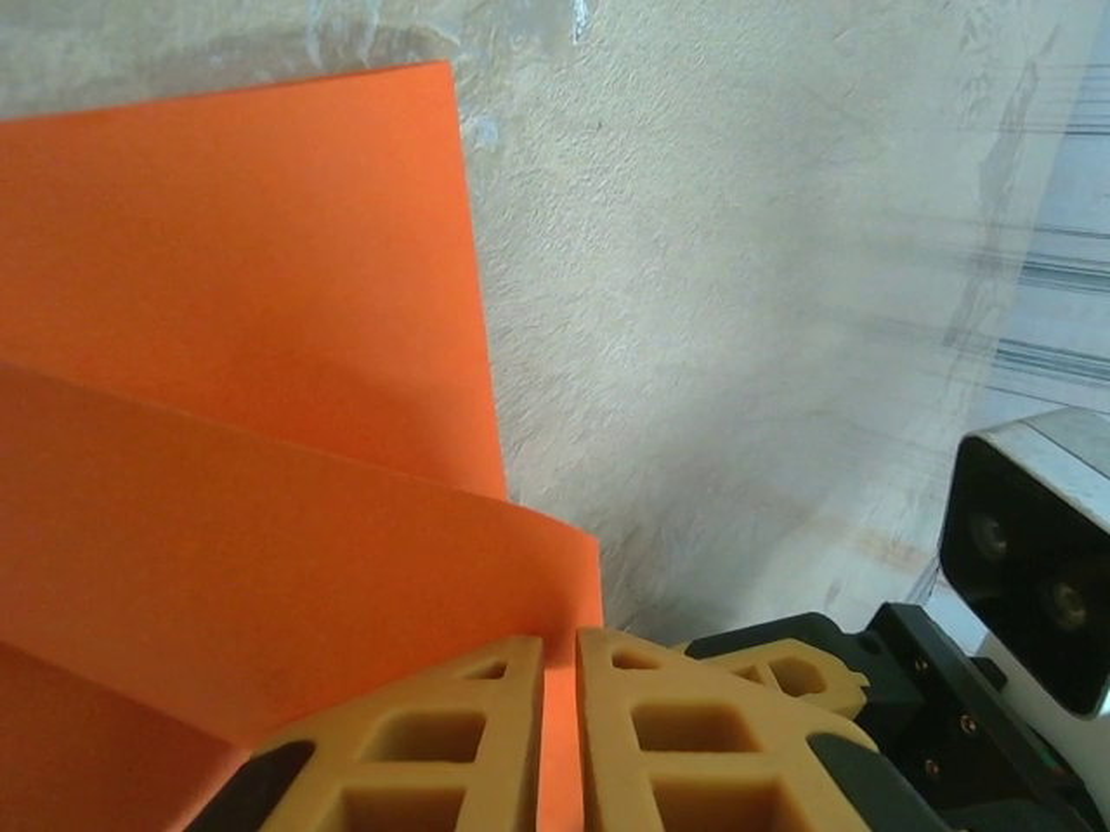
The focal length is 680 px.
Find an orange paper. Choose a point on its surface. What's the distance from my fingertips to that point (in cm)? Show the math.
Where the fingertips would meet: pixel (553, 658), depth ≈ 9.4 cm
Orange paper: pixel (255, 524), depth ≈ 6.3 cm
Forward = object depth - fingertip depth = 6.3 - 9.4 = -3.1 cm
Right of the fingertips ≈ -2.8 cm
Down from the fingertips ≈ -2.4 cm
Total distance = √(forward² + right² + down²) = √((-3.1)² + (-2.8)² + (-2.4)²) = 4.8 cm
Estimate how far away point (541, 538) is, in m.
0.079
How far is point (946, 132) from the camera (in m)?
0.252
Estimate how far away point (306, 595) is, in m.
0.066
